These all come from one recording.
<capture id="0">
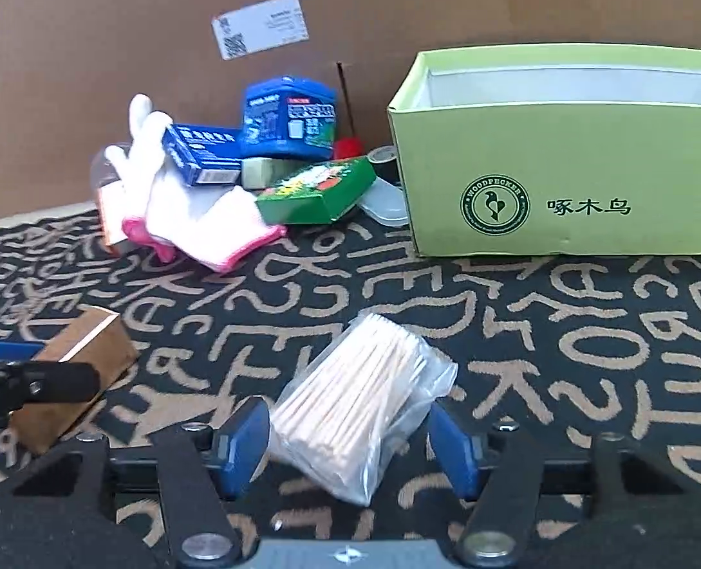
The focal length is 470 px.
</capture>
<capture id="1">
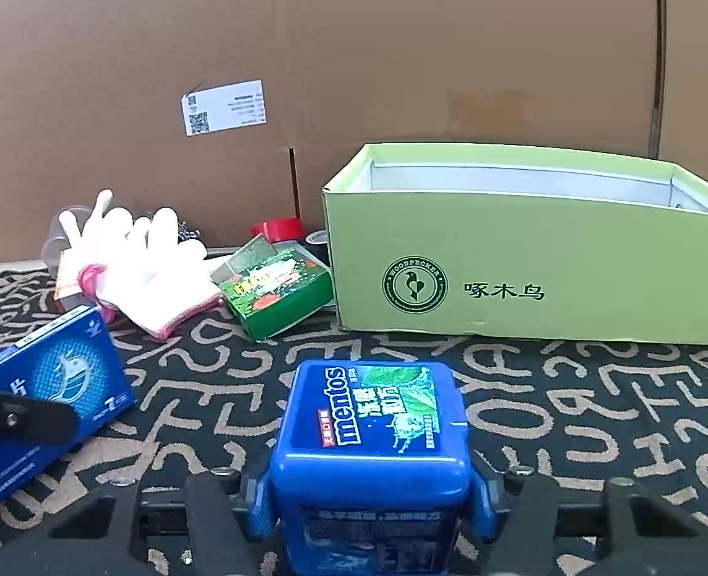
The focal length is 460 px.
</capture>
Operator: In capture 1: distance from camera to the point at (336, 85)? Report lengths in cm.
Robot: 37.0 cm
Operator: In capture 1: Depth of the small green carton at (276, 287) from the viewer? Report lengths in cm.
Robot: 28.6 cm
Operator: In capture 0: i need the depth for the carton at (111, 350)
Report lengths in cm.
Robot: 22.3 cm
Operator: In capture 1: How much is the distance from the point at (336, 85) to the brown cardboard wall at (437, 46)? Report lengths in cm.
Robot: 9.2 cm
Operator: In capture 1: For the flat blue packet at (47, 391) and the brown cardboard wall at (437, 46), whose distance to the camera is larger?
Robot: the brown cardboard wall
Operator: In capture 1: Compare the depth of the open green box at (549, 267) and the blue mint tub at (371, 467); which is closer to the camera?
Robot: the blue mint tub
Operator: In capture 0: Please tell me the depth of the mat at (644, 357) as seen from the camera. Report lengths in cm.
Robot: 17.9 cm
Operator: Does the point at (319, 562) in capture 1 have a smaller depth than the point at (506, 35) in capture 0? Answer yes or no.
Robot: yes
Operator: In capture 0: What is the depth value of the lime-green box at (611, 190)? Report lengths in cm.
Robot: 21.4 cm
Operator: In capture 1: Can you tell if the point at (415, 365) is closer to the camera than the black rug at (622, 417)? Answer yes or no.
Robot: yes
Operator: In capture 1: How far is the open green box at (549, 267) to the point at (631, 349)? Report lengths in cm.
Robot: 8.0 cm
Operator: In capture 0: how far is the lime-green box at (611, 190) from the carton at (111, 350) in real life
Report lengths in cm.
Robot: 26.9 cm
